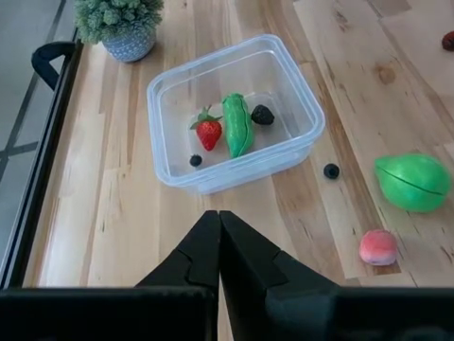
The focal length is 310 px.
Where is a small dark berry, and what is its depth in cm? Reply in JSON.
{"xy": [196, 159], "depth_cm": 36.9}
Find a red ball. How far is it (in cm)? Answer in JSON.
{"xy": [378, 242], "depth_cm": 24.9}
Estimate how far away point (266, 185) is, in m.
0.329
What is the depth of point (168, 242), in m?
0.332
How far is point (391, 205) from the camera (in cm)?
27.6
